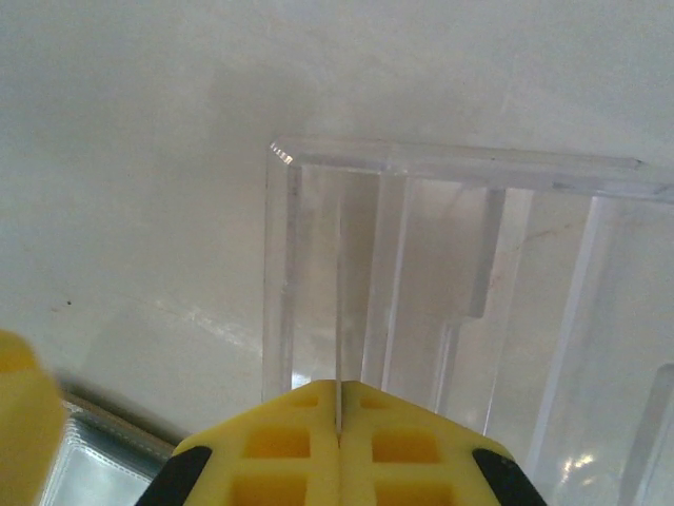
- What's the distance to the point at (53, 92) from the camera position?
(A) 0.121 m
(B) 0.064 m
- A
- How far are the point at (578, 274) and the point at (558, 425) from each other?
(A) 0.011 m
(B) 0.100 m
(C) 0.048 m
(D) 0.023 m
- C
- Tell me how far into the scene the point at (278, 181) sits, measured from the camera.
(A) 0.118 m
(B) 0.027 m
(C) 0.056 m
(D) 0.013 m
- A
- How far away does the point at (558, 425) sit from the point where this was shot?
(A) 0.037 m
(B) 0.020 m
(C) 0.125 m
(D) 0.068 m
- C
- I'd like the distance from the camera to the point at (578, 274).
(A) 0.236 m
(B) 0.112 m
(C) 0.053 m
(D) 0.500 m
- B
